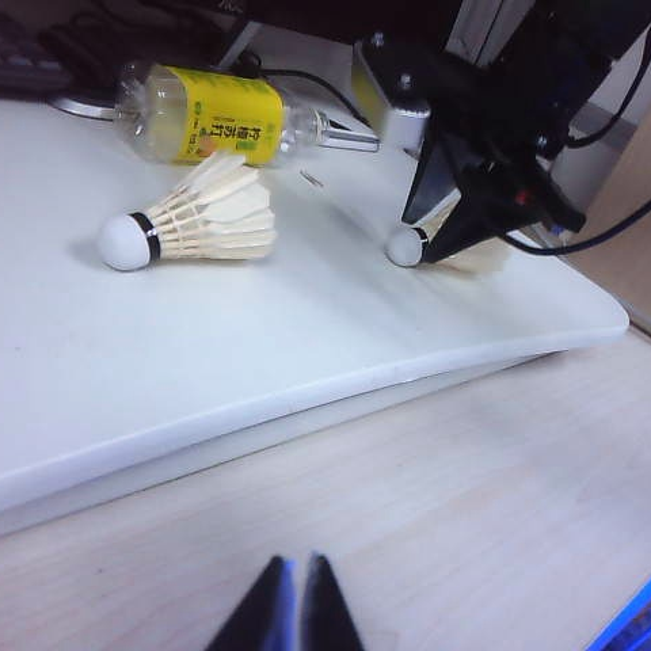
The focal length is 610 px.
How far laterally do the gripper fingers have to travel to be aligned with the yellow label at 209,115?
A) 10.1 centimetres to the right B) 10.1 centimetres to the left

B) 10.1 centimetres to the left

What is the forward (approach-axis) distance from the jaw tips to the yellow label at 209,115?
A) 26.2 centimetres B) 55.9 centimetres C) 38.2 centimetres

C) 38.2 centimetres

